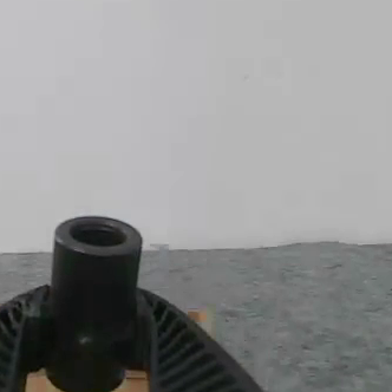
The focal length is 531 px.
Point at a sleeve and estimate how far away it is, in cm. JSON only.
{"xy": [97, 262], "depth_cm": 10.6}
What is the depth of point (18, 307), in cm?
11.2
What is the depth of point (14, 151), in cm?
39.6
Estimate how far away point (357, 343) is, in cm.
28.2
